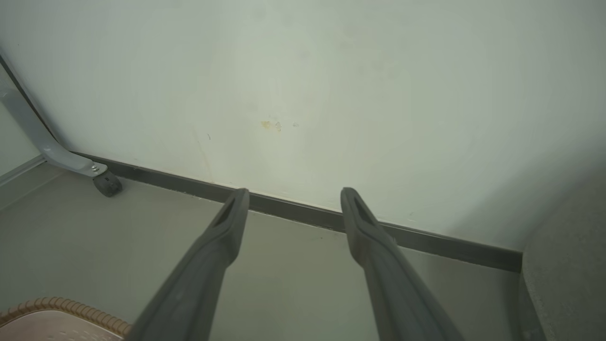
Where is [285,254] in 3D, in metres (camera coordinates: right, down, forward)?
(-0.035, 0.120, 0.415)

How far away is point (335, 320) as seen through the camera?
33.1cm

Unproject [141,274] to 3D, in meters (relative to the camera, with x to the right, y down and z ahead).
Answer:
(-0.283, 0.153, 0.395)

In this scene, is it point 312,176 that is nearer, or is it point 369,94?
point 369,94

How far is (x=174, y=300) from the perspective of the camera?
2.48 inches

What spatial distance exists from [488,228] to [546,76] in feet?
0.718

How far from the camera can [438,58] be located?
0.239 m

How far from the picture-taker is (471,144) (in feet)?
0.919

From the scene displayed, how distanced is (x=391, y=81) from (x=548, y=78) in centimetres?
15.0

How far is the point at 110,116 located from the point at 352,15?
0.513 metres

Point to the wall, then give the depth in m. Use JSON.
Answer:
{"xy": [303, 71], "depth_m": 0.293}

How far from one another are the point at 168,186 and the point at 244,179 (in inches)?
8.94

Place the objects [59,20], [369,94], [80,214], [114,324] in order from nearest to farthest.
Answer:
[114,324]
[369,94]
[59,20]
[80,214]

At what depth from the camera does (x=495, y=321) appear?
1.035 feet

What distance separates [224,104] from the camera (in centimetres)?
36.3

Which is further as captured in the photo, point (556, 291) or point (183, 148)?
point (183, 148)

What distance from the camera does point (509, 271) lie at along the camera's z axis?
1.210 ft

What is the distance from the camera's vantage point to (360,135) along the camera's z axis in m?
0.321
